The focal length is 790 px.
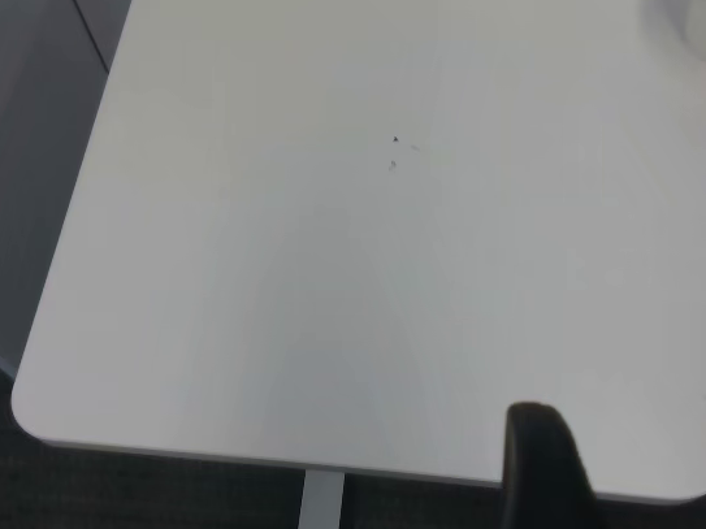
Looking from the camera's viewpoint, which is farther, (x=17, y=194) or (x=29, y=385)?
(x=17, y=194)

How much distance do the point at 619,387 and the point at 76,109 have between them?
2.855 feet

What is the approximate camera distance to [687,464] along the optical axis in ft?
1.525

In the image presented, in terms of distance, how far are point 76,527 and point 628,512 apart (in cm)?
94.1

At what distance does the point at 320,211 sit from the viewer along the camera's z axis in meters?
0.560

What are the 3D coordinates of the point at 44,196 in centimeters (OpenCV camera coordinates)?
(-39.4, -8.6, 104.3)

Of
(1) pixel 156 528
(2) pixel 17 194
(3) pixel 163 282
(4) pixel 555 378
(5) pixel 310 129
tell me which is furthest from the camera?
(1) pixel 156 528

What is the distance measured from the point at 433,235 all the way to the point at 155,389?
209 mm

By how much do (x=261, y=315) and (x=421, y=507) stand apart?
3.112ft

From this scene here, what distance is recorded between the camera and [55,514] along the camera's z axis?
1409mm

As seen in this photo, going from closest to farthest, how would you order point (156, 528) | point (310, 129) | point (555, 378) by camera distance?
1. point (555, 378)
2. point (310, 129)
3. point (156, 528)

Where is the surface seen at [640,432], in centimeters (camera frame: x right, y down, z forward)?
(17.3, 10.1, 47.5)

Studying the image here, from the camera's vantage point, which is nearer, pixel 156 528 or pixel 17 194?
pixel 17 194

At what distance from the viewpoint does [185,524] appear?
1.385 metres

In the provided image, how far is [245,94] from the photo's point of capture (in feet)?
2.001

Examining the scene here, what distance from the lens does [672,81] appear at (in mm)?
591

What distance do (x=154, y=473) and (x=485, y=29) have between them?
3.544ft

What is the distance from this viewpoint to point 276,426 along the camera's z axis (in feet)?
1.612

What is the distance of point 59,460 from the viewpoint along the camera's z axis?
1.453 metres

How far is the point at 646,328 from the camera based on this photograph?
505 mm

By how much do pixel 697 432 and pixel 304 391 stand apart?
23.9 cm

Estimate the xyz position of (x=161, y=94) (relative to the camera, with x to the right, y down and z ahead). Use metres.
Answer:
(-0.145, -0.129, 0.615)
